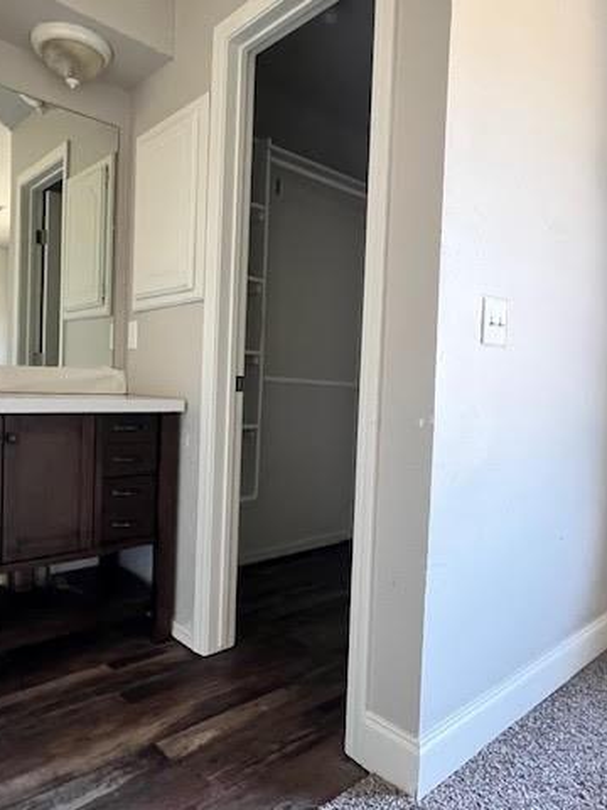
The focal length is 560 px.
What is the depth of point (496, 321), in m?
1.43
